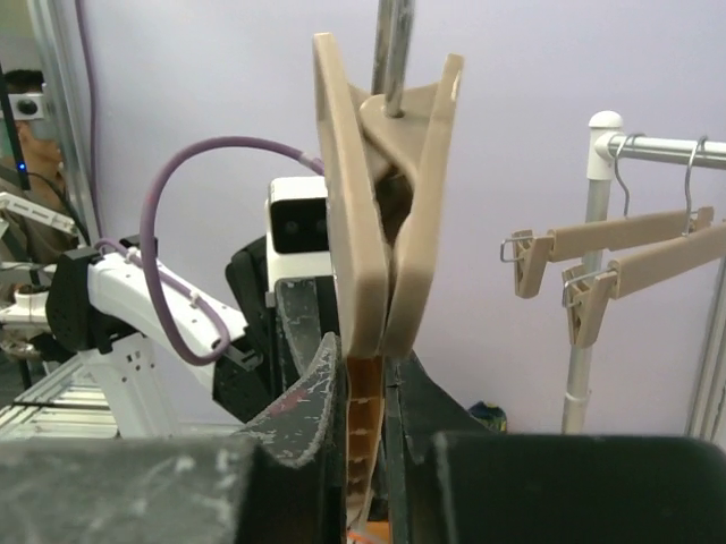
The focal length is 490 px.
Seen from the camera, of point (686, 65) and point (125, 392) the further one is point (686, 65).
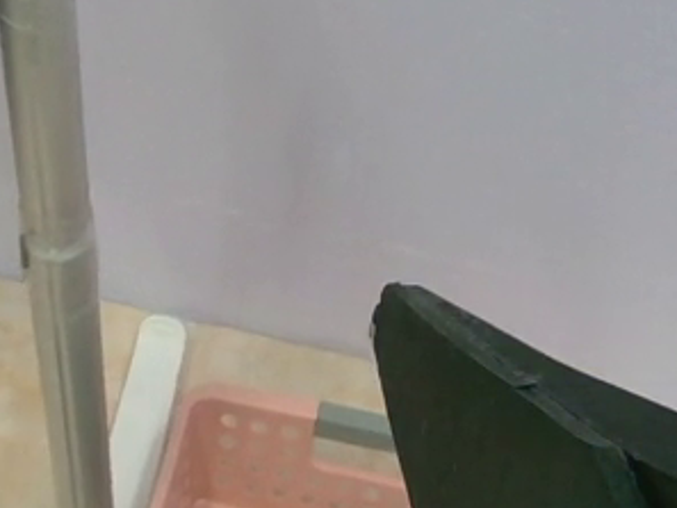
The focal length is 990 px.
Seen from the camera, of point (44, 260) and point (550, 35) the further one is point (550, 35).
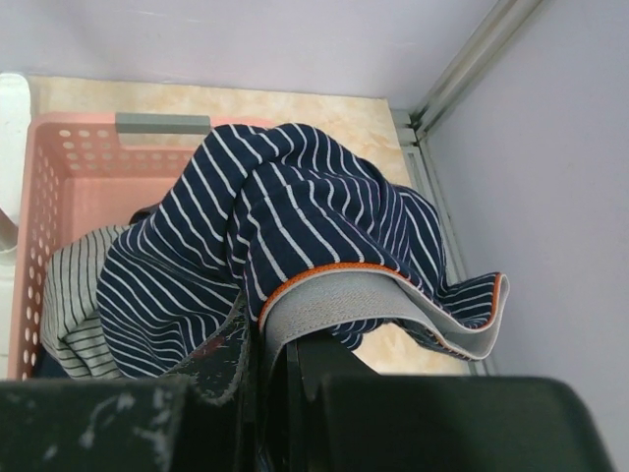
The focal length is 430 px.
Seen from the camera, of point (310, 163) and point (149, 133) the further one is point (149, 133).
